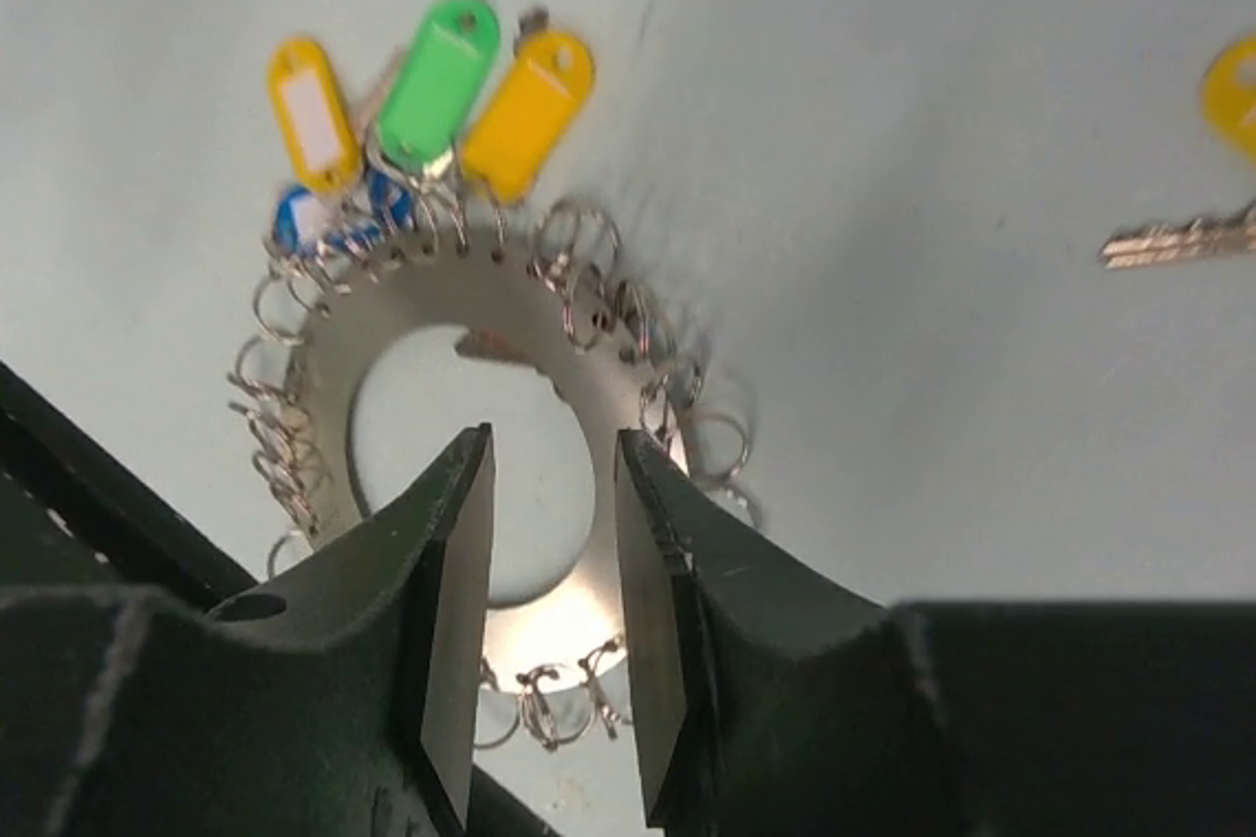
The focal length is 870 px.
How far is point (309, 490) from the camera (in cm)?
28.3
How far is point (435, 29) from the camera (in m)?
0.23
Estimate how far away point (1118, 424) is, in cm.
18.5
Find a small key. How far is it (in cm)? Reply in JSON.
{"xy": [1208, 236], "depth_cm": 17.2}
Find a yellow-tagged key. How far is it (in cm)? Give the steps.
Pixel: (547, 82)
Endpoints: (485, 180), (574, 38)
Apparent span = sqrt((574 - 485)^2 + (180 - 38)^2) = 168 px
Physical span: about 4.4 cm
Depth = focal length * physical span / apparent span = 870 * 4.4 / 168 = 22.8 cm
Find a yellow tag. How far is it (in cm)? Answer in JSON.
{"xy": [1224, 104], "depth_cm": 16.7}
